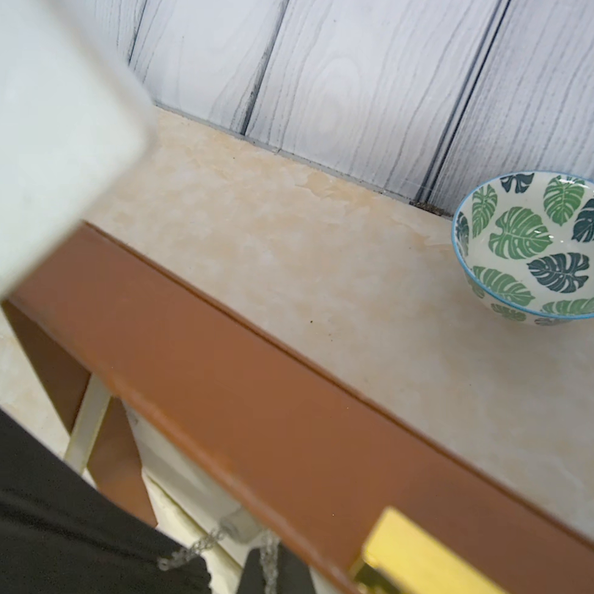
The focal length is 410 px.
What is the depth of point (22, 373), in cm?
34.7
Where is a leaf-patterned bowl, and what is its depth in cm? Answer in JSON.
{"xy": [555, 246], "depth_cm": 30.1}
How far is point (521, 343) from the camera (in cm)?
29.3
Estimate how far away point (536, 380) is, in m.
0.28
